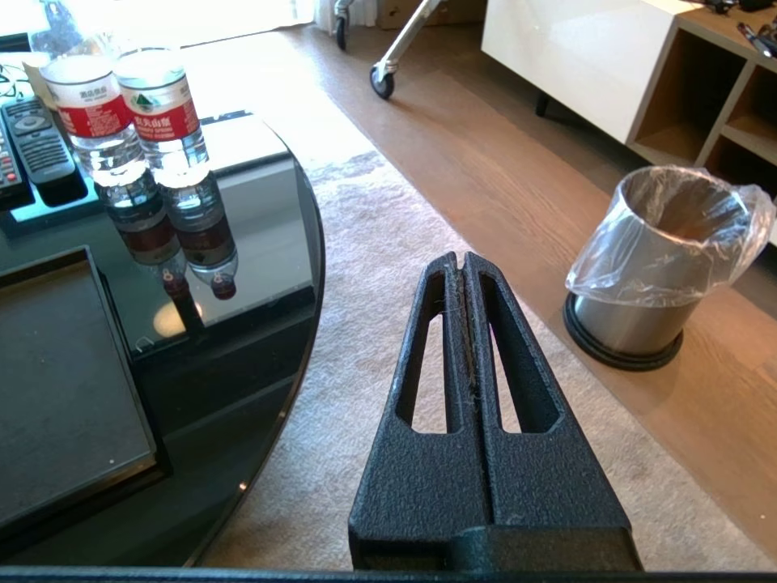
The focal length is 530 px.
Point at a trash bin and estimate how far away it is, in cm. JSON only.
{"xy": [658, 266], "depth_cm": 77.9}
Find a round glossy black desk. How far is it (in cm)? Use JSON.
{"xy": [252, 203], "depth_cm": 55.1}
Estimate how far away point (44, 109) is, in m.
0.62
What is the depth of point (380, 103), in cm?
160.5
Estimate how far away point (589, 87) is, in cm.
133.9
